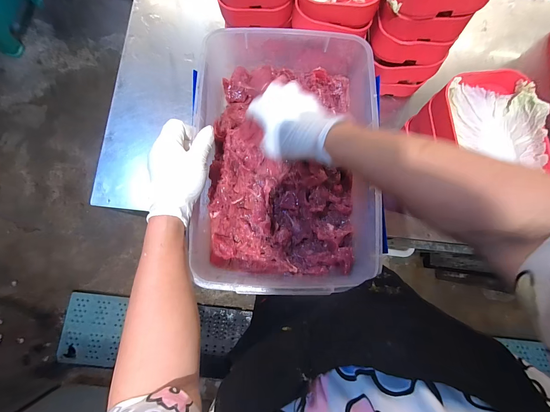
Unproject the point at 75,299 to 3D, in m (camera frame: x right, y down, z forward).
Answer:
(-0.935, 0.437, 1.181)

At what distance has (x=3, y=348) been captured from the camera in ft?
3.666

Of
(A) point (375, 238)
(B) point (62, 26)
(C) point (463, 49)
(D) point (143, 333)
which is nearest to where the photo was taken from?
(D) point (143, 333)

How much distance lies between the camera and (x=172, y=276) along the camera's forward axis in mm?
277

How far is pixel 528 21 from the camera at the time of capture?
21.79 inches

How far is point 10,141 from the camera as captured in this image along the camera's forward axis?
1.260 metres

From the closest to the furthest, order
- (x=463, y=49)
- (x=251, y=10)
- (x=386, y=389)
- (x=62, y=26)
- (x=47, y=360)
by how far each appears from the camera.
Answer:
1. (x=386, y=389)
2. (x=251, y=10)
3. (x=463, y=49)
4. (x=47, y=360)
5. (x=62, y=26)

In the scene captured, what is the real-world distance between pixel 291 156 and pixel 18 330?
1.564 m

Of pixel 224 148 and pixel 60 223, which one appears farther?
pixel 60 223

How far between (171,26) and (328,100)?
0.349 metres

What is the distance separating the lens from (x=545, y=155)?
333mm

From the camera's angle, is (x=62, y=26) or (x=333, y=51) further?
(x=62, y=26)

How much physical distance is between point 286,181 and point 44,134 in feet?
4.818

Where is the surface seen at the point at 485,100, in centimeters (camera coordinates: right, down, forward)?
(29.9, -15.0, 35.9)

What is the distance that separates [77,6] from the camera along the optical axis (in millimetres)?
1341

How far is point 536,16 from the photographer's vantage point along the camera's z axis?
547mm

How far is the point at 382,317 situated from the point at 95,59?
1.696 metres

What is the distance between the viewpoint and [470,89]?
0.366 meters

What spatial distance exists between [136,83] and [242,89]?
0.717 ft

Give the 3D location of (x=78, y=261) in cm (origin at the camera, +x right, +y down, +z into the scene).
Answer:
(-93.4, 26.5, 119.9)

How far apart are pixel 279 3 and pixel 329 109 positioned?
0.174 meters

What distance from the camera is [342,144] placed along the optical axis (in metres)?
0.266

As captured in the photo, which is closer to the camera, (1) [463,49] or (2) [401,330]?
(2) [401,330]
